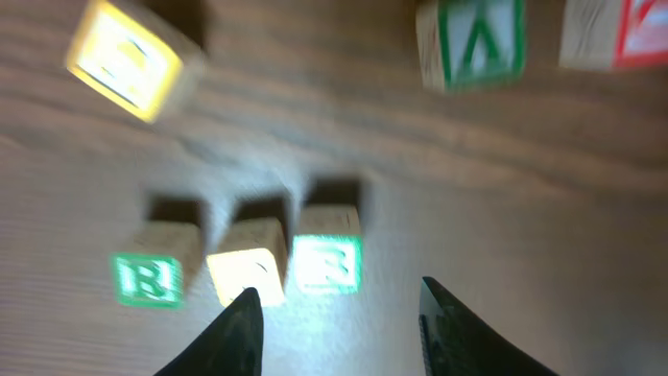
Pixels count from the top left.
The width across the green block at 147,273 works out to 3.1 cm.
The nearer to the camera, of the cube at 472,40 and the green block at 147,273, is the cube.
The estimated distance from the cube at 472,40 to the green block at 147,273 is 16.6 cm.
